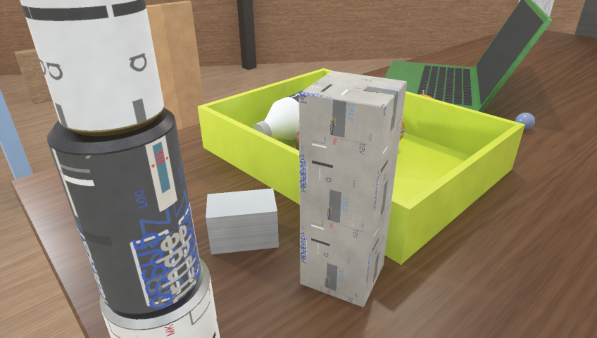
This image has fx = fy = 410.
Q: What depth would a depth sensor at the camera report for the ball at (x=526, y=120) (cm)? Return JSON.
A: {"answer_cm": 73.5}
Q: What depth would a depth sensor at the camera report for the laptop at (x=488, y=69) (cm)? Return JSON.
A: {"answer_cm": 90.4}
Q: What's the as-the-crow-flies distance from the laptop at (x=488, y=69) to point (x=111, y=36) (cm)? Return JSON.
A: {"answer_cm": 89.2}
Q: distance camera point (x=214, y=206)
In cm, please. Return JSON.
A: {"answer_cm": 46.3}
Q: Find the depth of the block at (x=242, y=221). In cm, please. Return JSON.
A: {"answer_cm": 45.5}
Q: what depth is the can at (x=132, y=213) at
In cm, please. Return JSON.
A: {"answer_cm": 22.0}
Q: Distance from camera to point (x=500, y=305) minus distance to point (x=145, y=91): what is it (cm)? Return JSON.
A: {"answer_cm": 19.8}
